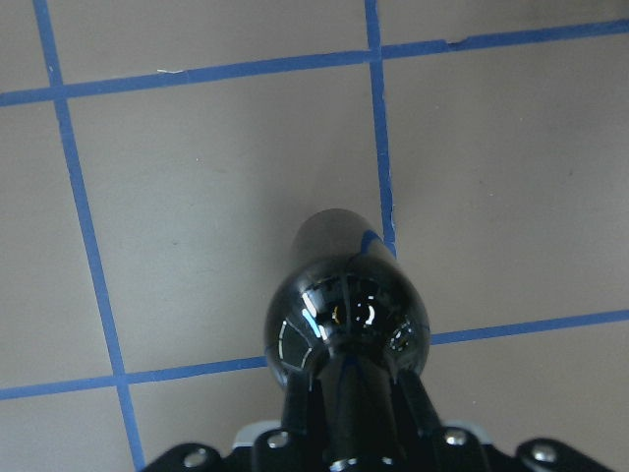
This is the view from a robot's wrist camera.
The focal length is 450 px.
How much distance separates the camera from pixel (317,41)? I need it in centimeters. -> 34
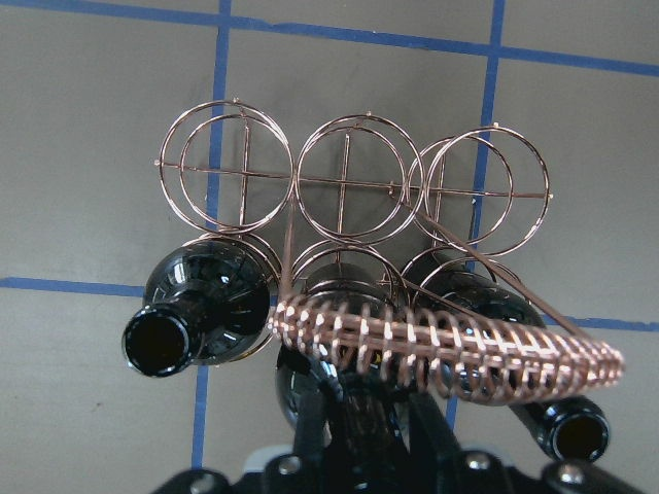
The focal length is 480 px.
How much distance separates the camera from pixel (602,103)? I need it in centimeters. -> 43
